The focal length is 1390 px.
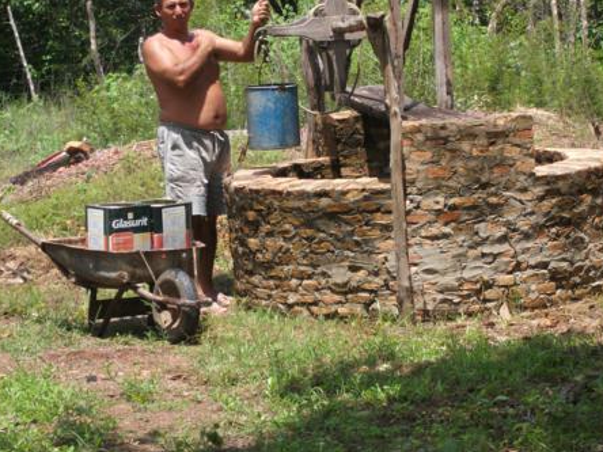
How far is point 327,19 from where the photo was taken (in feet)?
31.3

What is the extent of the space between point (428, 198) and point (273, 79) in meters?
7.25

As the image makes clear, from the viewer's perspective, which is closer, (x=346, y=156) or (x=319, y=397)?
(x=319, y=397)

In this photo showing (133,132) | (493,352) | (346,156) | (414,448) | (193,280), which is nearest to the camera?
(414,448)

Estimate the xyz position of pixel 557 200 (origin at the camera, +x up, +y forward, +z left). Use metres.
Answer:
(0.16, 8.63, -1.58)

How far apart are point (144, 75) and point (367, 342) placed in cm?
1000

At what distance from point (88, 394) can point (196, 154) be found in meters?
2.52

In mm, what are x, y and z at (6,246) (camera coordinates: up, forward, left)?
(-176, 11931, 2547)

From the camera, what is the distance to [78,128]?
1816 cm

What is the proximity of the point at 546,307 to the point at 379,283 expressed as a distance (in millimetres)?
1039

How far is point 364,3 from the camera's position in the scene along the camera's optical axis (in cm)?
1756

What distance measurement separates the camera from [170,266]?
863 cm

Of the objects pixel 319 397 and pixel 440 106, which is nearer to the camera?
pixel 319 397

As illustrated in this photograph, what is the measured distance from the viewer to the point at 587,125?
13.5 metres

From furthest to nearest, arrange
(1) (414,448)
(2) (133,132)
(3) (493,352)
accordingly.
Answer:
(2) (133,132) > (3) (493,352) > (1) (414,448)

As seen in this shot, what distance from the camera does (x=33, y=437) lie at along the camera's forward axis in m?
6.43

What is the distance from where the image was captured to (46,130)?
19047 millimetres

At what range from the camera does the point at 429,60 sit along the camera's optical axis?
586 inches

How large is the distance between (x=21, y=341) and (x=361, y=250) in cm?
221

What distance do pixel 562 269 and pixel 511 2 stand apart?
15590 millimetres

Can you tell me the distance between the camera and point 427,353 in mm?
7451

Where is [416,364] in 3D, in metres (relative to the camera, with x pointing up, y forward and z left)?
(-0.72, 7.28, -0.60)

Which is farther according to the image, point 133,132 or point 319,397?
point 133,132
